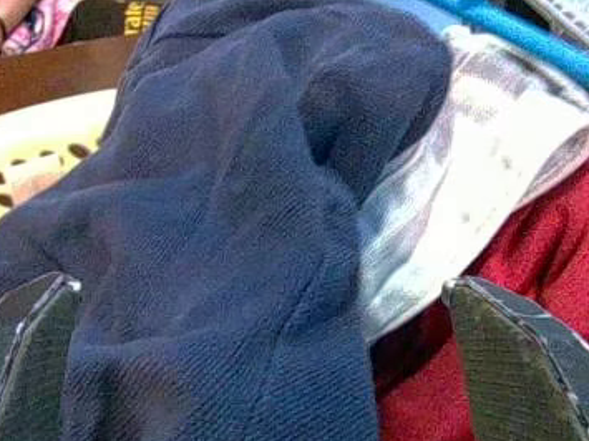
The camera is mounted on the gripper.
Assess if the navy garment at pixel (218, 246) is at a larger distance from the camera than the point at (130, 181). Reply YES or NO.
NO
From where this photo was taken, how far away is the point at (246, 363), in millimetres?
About 122 mm
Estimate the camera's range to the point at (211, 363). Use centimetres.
About 12.1 cm
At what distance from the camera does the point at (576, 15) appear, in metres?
About 0.351 m
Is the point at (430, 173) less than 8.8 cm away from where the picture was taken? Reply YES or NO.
NO
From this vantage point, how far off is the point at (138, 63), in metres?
About 0.235 m
